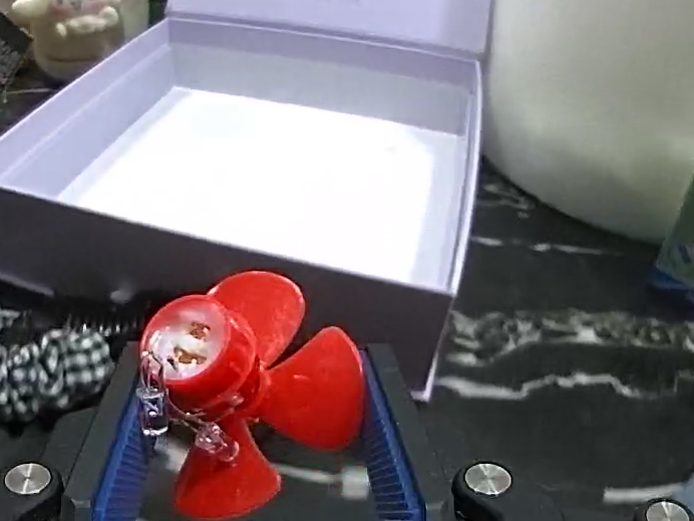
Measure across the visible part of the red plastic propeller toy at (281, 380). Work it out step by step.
True span ≈ 3.5 cm
Edge pixels: (176, 414), (359, 356)
Span in the image = √((359 - 176)² + (414 - 356)²) = 192 px
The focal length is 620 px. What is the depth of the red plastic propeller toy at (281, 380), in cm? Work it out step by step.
Distance from the camera = focal length · true span / span in the image = 620 · 3.5 / 192 = 11.3 cm
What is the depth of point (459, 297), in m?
0.282
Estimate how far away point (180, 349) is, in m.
0.105
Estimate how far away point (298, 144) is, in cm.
38.8
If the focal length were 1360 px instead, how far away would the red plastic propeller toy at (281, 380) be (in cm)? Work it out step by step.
Distance from the camera = focal length · true span / span in the image = 1360 · 3.5 / 192 = 24.8 cm
